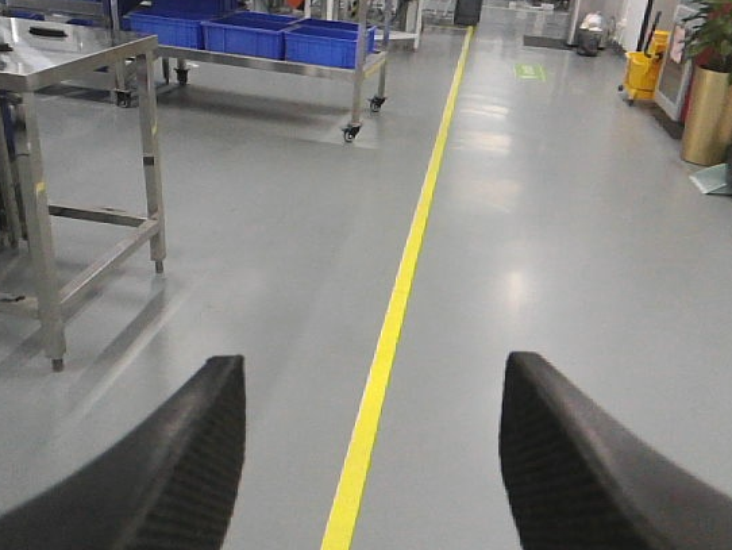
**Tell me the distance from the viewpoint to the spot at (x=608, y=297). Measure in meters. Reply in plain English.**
Measured from the camera, the spot at (x=608, y=297) is 2.364 meters away.

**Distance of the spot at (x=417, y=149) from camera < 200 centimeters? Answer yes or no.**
No.

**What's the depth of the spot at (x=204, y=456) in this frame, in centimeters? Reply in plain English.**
From where the picture was taken, the spot at (x=204, y=456) is about 9.3 centimeters away.

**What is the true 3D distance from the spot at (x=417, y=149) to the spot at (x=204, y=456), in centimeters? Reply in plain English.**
The spot at (x=417, y=149) and the spot at (x=204, y=456) sit about 368.9 centimeters from each other.

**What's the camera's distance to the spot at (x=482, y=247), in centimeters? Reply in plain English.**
The range from the camera to the spot at (x=482, y=247) is 263.4 centimeters.

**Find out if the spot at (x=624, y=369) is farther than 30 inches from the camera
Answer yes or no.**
Yes.

